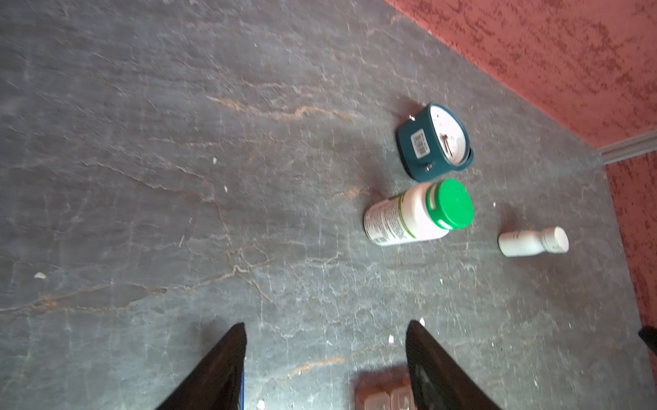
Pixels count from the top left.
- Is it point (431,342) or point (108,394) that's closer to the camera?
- Point (431,342)
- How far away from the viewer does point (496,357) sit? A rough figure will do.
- Roughly 31 cm
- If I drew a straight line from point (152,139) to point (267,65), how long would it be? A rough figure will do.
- Roughly 15 cm
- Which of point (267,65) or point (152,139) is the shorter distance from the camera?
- Point (152,139)
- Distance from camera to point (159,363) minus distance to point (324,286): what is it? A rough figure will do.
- Roughly -7 cm
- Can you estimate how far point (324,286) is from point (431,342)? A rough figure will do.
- Roughly 17 cm
